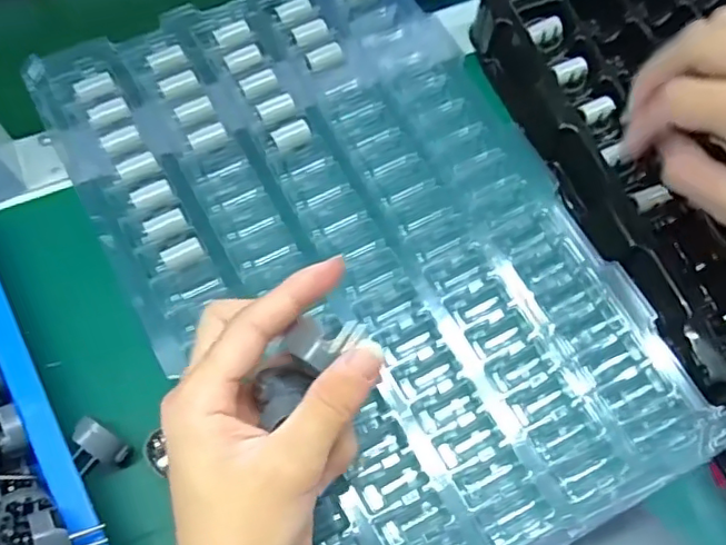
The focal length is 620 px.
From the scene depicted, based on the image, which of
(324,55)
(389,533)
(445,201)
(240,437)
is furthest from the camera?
(324,55)

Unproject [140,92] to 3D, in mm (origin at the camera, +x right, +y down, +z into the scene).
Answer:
(-126, -98, 378)

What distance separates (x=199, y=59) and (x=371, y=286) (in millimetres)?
171

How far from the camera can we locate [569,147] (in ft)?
1.25

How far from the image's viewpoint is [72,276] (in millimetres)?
380

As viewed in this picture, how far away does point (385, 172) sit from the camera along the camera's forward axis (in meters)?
0.37

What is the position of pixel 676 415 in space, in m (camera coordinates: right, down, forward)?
(0.161, 0.074, 0.305)

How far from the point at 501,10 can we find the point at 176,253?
0.836 feet

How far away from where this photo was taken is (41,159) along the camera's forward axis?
40.0cm

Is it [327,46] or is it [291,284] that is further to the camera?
[327,46]

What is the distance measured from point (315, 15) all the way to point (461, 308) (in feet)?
0.67

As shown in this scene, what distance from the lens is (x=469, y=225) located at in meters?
0.35

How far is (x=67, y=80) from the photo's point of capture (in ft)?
1.25

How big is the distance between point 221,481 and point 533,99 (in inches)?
11.82

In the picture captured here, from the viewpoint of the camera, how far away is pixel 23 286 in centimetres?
36.6

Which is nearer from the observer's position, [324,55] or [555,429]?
[555,429]

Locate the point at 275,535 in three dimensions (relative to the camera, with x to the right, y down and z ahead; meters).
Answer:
(-0.032, 0.095, 0.210)

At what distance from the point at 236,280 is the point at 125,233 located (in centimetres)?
6.6

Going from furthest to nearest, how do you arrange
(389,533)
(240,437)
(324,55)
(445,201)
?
1. (324,55)
2. (445,201)
3. (389,533)
4. (240,437)

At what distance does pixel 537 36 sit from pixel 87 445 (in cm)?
35.7

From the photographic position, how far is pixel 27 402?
11.85 inches

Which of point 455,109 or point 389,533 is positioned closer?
point 389,533

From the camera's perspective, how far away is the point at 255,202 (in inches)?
14.28
